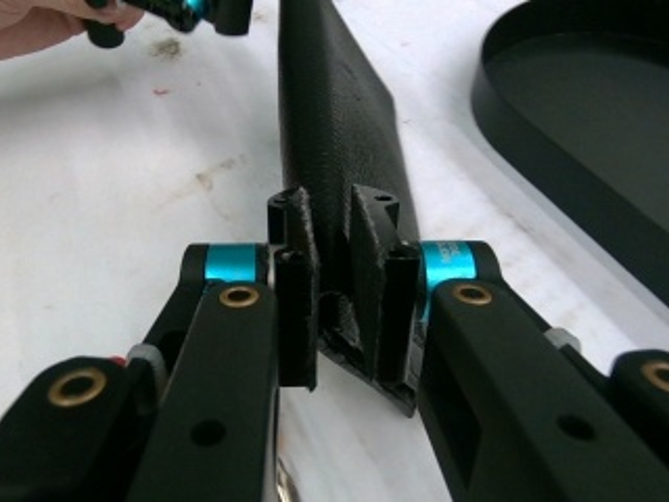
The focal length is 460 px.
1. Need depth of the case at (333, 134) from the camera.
0.142 m
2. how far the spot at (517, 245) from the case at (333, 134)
0.120 m
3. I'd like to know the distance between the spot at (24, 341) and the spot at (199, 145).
0.141 m
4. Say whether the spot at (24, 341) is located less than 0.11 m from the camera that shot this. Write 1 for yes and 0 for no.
0
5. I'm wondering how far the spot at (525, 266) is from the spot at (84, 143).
0.260 m
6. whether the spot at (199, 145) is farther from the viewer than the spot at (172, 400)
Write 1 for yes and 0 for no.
1
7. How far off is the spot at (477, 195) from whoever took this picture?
0.238 m
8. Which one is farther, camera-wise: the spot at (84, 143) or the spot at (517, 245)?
The spot at (84, 143)
